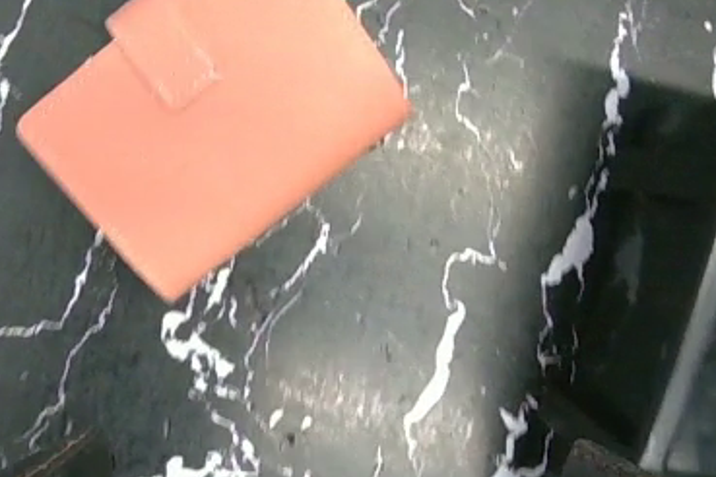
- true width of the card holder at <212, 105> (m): 0.10
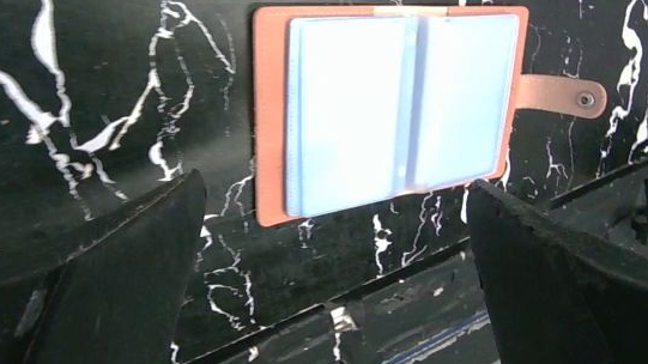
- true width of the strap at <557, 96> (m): 0.02
